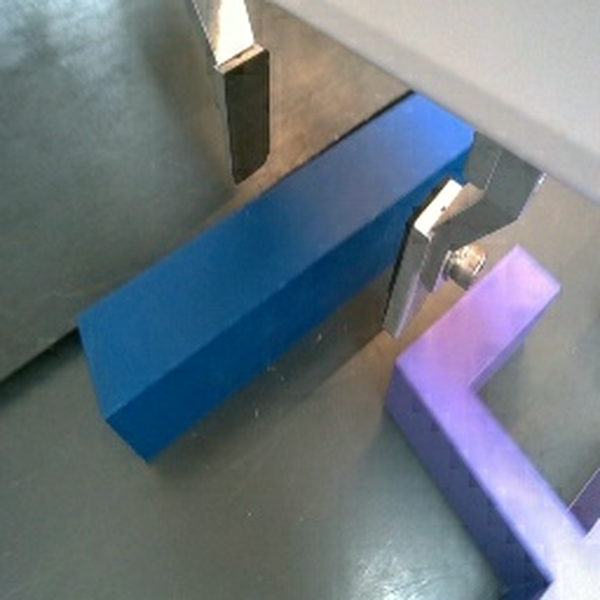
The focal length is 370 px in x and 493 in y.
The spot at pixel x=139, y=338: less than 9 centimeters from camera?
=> nope
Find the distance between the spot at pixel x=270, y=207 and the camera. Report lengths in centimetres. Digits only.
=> 15.7
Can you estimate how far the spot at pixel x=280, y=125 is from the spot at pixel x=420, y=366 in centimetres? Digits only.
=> 12.8
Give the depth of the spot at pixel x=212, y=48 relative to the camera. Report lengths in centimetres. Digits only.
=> 14.4
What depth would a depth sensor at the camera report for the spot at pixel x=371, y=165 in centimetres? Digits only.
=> 16.6
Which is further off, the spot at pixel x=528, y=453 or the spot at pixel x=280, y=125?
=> spot at pixel x=280, y=125
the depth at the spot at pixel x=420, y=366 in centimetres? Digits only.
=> 12.9
